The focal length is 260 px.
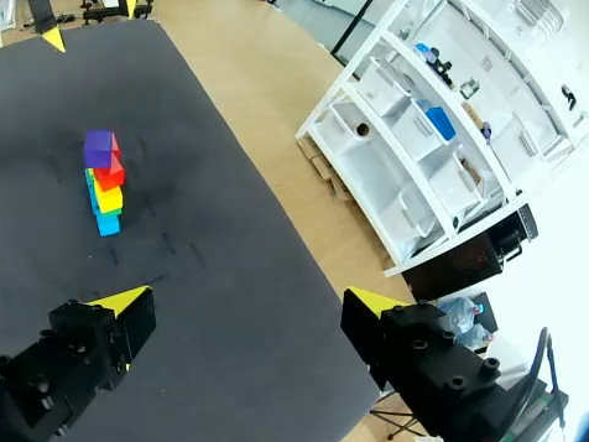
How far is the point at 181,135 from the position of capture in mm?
440

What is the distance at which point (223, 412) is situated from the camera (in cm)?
28.3

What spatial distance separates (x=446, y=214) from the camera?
1.214 m

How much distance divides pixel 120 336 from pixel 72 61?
68.0 cm

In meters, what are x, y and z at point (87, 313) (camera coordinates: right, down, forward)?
(-0.064, 0.032, 0.060)

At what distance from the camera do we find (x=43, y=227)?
0.247 meters

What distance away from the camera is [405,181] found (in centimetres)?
176.1

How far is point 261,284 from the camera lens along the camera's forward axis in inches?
15.80

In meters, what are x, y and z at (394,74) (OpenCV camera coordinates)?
(0.566, -0.764, 1.182)

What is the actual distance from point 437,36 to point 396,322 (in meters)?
1.838

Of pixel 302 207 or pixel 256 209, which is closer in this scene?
pixel 256 209

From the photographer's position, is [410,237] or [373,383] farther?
[410,237]

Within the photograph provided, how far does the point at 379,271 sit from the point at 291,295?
1.310 metres

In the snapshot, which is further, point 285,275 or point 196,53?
point 196,53

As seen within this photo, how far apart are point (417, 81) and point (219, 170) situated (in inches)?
60.90

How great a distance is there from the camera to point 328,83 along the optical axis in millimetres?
2367

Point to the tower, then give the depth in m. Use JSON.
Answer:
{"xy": [104, 183], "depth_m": 0.236}

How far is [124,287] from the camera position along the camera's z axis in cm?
29.1
